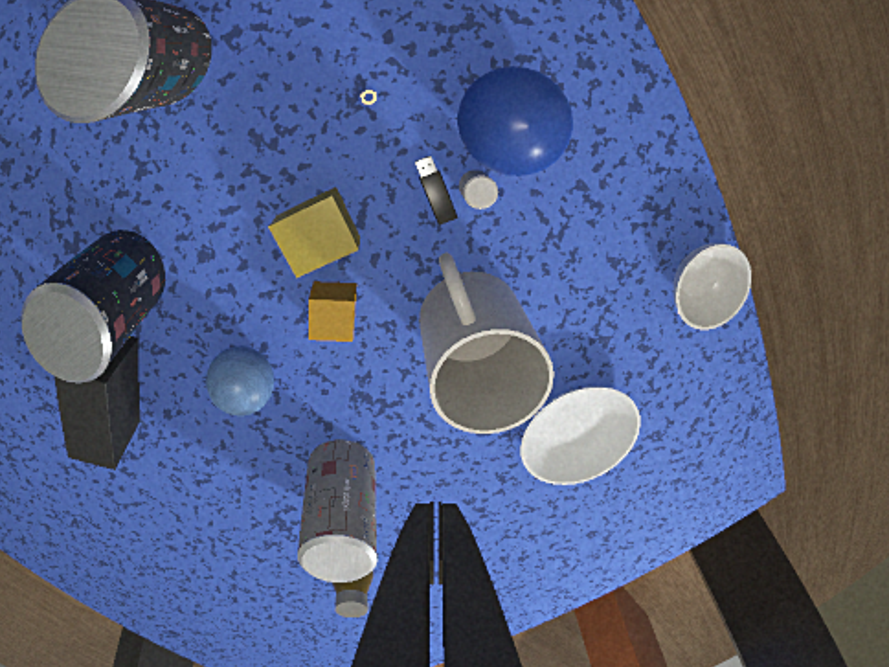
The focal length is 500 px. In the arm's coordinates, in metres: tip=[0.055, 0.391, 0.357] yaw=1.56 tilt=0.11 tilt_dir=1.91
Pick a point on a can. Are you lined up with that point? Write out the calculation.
Can: pixel (118, 56)
Where the gripper would land: (398, 220)
Gap right in the image ≈ -0.139 m
Gap up in the image ≈ 0.138 m
Image right, in the arm's axes = (cos(yaw), sin(yaw)) = (cos(1.56), sin(1.56)) = (0.011, 1.000)
Image up, in the arm's axes = (-sin(yaw), cos(yaw)) = (-1.000, 0.011)
Move = gap right × image right + gap up × image up = -0.139 × (0.011, 1.000) + 0.138 × (-1.000, 0.011) = (-0.140, -0.137) m
Goal = tip + move = (0.055, 0.391) + (-0.140, -0.137) = (-0.085, 0.254) m
Length of the move = √((-0.140)² + (-0.137)²) = 0.196 m
Lined up (within 0.02 m)? 0.196 ≥ 0.02, so no
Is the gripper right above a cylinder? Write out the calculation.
Cylinder: pixel (478, 190)
Where the gripper would land: (398, 220)
Gap right in the image ≈ 0.054 m
Gap up in the image ≈ 0.027 m
Image right, in the arm's axes = (cos(yaw), sin(yaw)) = (cos(1.56), sin(1.56)) = (0.011, 1.000)
Image up, in the arm's axes = (-sin(yaw), cos(yaw)) = (-1.000, 0.011)
Move = gap right × image right + gap up × image up = 0.054 × (0.011, 1.000) + 0.027 × (-1.000, 0.011) = (-0.026, 0.054) m
Goal = tip + move = (0.055, 0.391) + (-0.026, 0.054) = (0.029, 0.445) m
Length of the move = √((-0.026)² + 0.054²) = 0.060 m
Lined up (within 0.02 m)? 0.060 ≥ 0.02, so no
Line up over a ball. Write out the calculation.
Ball: pixel (515, 122)
Where the gripper would land: (398, 220)
Gap right in the image ≈ 0.065 m
Gap up in the image ≈ 0.079 m
Image right, in the arm's axes = (cos(yaw), sin(yaw)) = (cos(1.56), sin(1.56)) = (0.011, 1.000)
Image up, in the arm's axes = (-sin(yaw), cos(yaw)) = (-1.000, 0.011)
Move = gap right × image right + gap up × image up = 0.065 × (0.011, 1.000) + 0.079 × (-1.000, 0.011) = (-0.078, 0.066) m
Goal = tip + move = (0.055, 0.391) + (-0.078, 0.066) = (-0.023, 0.457) m
Length of the move = √((-0.078)² + 0.066²) = 0.102 m
Lined up before moving (within 0.02 m)? 0.102 ≥ 0.02, so no
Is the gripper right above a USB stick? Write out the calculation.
USB stick: pixel (436, 192)
Where the gripper would land: (398, 220)
Gap right in the image ≈ 0.027 m
Gap up in the image ≈ 0.022 m
Image right, in the arm's axes = (cos(yaw), sin(yaw)) = (cos(1.56), sin(1.56)) = (0.011, 1.000)
Image up, in the arm's axes = (-sin(yaw), cos(yaw)) = (-1.000, 0.011)
Move = gap right × image right + gap up × image up = 0.027 × (0.011, 1.000) + 0.022 × (-1.000, 0.011) = (-0.022, 0.027) m
Goal = tip + move = (0.055, 0.391) + (-0.022, 0.027) = (0.033, 0.418) m
Length of the move = √((-0.022)² + 0.027²) = 0.035 m
Lined up (within 0.02 m)? 0.035 ≥ 0.02, so no
